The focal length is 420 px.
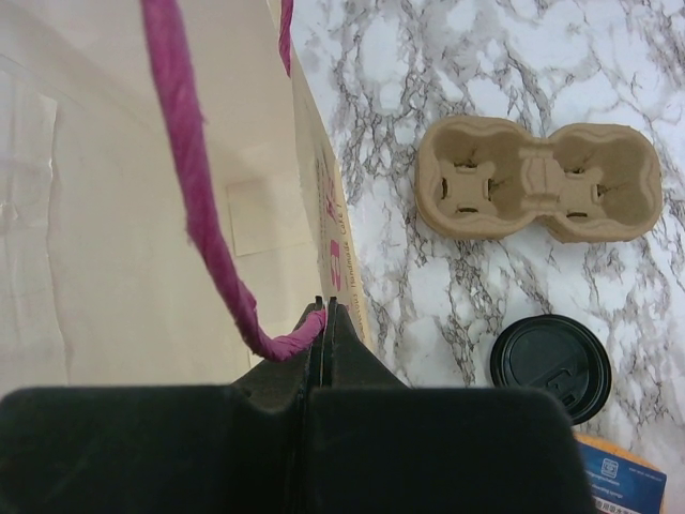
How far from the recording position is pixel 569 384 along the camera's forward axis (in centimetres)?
36.2

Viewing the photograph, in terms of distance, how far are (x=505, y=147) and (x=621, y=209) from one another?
0.121 metres

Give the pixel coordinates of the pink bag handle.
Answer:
(204, 214)

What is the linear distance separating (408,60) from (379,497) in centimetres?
47.8

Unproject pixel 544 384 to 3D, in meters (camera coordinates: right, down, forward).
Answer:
(0.172, 0.109, 0.362)

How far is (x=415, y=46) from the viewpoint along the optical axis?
44.7 cm

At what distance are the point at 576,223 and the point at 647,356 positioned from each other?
6.34 inches

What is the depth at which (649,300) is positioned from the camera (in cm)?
41.3

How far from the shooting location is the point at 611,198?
1.290 feet

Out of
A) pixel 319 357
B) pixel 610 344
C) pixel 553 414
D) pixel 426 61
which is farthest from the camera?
pixel 426 61

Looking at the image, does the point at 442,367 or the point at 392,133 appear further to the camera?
the point at 392,133

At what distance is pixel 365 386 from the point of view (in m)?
0.078

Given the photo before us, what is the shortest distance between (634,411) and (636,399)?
0.44 inches

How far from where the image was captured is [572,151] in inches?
15.14

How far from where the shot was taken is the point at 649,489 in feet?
1.156

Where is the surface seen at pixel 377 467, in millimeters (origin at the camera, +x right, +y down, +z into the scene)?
(2, 15, 30)

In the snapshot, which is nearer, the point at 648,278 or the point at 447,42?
the point at 648,278

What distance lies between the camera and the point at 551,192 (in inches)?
14.13
